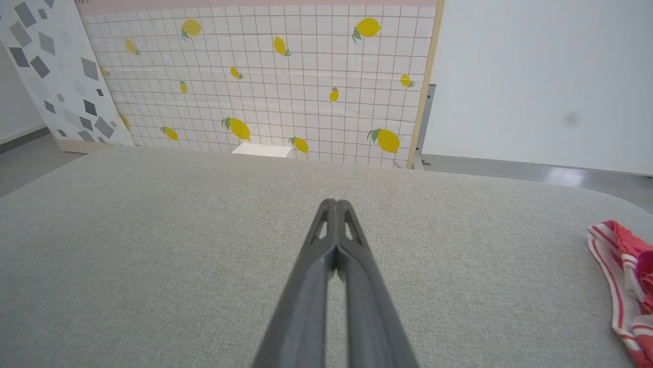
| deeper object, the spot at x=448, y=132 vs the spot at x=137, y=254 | spot at x=448, y=132 |
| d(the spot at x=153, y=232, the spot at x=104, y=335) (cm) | 11.8 |
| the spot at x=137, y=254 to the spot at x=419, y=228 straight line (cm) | 32.2 |
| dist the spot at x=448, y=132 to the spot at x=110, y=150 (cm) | 111.1 |
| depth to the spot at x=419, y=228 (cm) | 30.5 |
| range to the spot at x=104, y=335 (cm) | 20.4 |
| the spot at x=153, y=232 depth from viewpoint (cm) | 29.8 |
